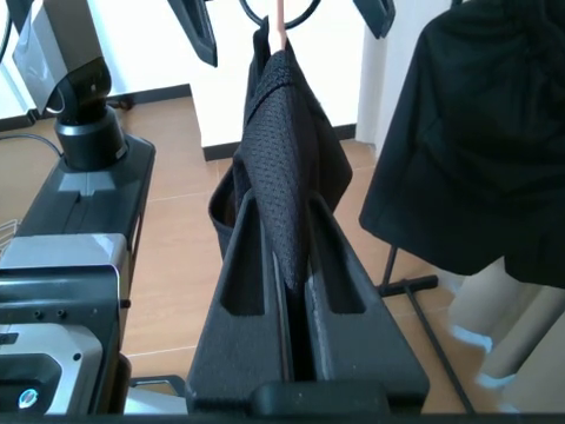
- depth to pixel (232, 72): 6 ft.
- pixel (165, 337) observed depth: 4 ft.
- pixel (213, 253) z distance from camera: 5 ft.
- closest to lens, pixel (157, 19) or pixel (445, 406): Pixel (445, 406).
